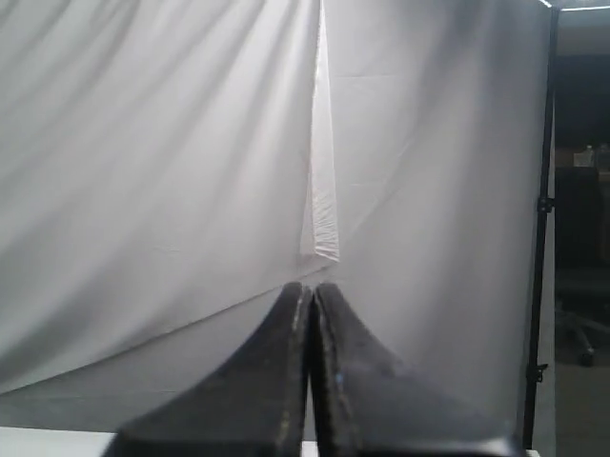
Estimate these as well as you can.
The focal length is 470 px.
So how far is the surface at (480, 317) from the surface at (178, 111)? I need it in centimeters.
Looks like 88.9 cm.

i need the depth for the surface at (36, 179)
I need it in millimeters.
Approximately 1149 mm.

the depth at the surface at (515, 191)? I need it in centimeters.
I'd estimate 112.3 cm.

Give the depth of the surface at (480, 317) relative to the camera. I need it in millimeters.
1163 mm.

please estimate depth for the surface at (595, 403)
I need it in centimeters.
Roughly 228.8 cm from the viewpoint.

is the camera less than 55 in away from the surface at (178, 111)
Yes.

